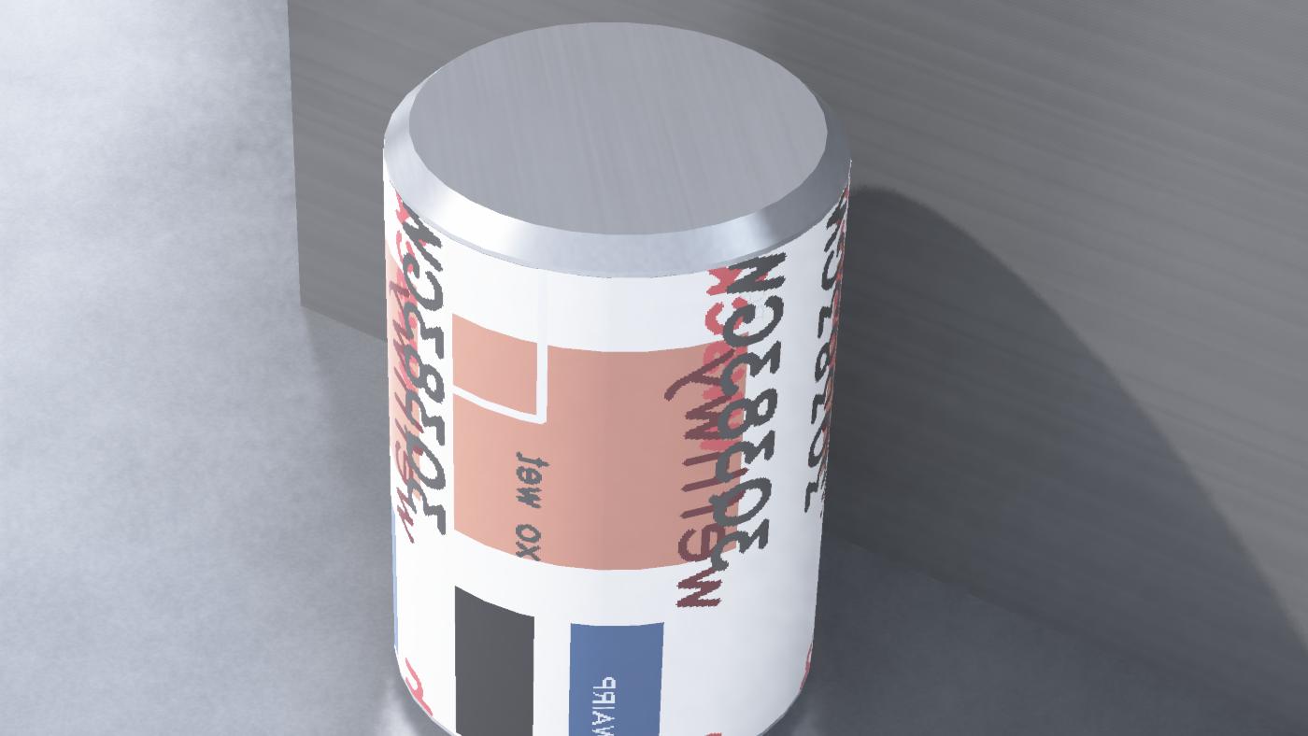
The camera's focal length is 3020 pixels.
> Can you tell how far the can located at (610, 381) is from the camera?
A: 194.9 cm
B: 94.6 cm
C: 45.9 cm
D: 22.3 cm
C
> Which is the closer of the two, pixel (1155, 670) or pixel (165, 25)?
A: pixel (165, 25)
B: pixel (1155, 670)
B
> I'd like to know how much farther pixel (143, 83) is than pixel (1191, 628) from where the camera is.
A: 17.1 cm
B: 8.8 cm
A
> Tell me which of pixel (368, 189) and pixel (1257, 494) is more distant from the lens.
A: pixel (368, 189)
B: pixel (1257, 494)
A
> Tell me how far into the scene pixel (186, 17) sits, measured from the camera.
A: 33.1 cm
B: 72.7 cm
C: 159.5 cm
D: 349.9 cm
B
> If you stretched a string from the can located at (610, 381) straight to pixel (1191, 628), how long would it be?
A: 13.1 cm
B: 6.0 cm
A
